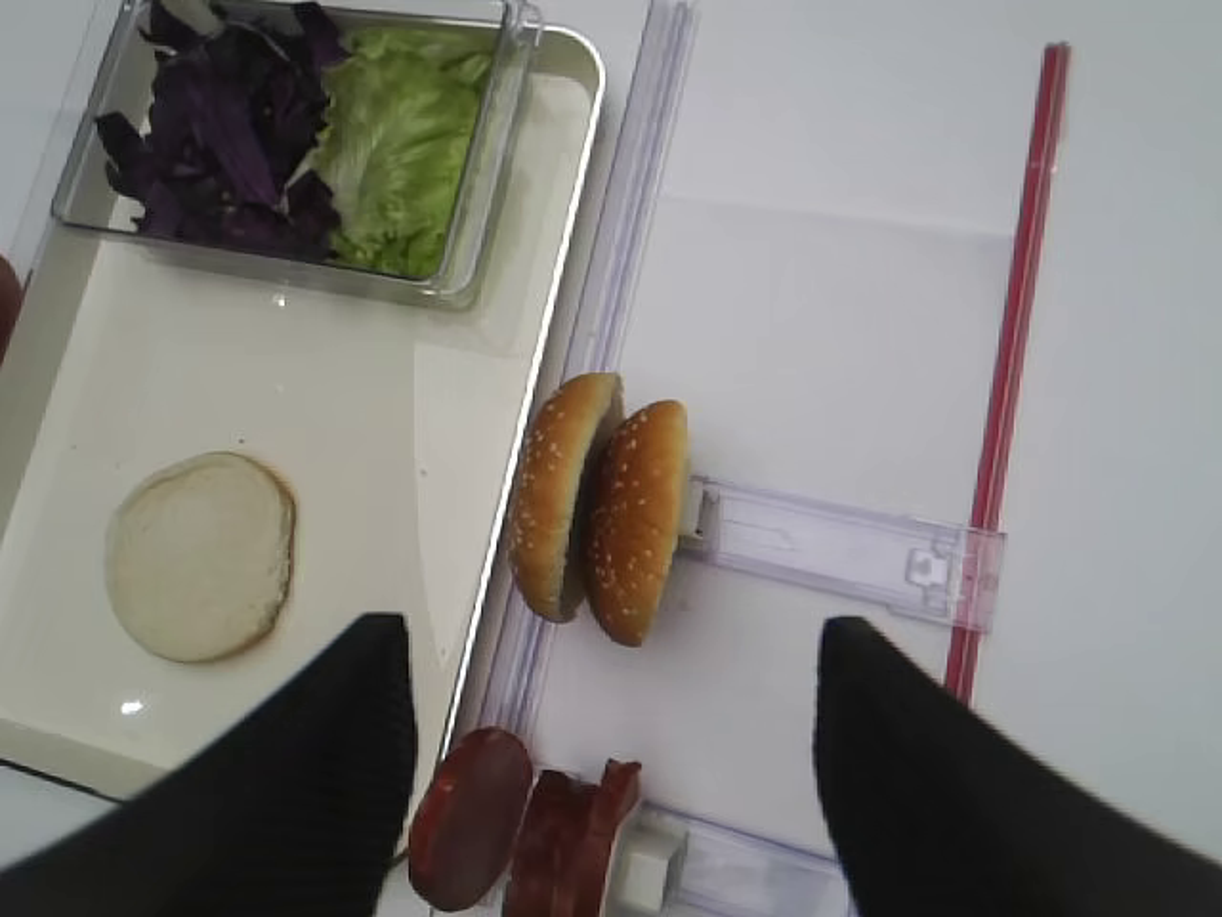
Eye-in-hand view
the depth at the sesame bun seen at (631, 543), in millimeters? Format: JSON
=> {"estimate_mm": 308}
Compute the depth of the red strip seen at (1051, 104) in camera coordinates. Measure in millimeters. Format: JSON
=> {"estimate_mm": 395}
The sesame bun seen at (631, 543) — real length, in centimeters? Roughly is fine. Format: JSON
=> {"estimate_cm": 8}
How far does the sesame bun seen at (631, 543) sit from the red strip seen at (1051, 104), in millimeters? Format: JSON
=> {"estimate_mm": 264}
